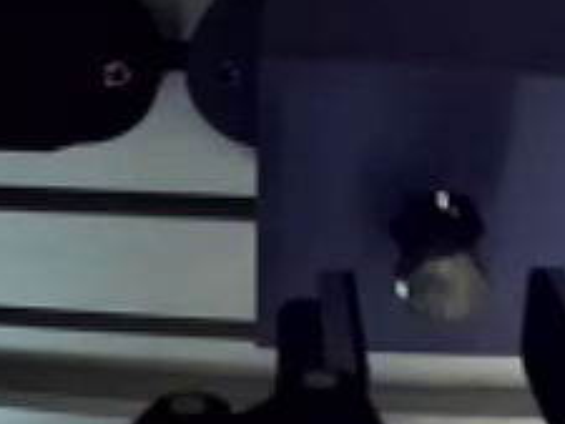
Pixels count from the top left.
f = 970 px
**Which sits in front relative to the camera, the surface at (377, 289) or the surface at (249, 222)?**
the surface at (377, 289)

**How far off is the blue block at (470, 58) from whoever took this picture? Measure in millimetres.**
181mm

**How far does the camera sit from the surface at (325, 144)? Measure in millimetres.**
187mm

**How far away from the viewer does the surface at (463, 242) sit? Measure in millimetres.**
191mm

